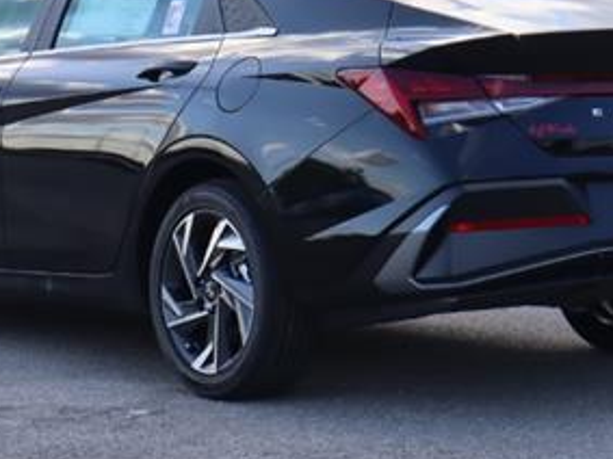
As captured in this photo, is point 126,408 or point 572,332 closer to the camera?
point 126,408

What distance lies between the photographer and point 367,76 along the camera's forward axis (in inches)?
249

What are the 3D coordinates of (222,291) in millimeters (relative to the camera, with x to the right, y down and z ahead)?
(-276, 202, 6766)

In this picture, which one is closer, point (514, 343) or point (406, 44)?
point (406, 44)

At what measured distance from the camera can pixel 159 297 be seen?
7.01 m

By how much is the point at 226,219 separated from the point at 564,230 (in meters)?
1.15

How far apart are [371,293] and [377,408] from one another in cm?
50

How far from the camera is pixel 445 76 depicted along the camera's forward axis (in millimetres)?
6239

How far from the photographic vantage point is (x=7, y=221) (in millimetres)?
7764

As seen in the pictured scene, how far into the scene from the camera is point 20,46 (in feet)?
25.9

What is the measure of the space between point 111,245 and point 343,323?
115 cm

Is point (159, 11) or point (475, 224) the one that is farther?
point (159, 11)

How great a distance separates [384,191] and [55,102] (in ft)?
5.64

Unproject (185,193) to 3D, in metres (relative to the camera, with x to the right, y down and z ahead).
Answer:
(-0.41, -0.12, 6.90)

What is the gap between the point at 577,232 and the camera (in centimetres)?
625

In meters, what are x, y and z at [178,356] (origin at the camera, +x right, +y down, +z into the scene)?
(-0.43, 0.42, 6.94)

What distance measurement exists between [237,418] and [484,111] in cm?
125

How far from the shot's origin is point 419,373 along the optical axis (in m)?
7.30

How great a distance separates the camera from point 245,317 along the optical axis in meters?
6.66

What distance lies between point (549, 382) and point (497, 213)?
109cm

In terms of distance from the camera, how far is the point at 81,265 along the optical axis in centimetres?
742
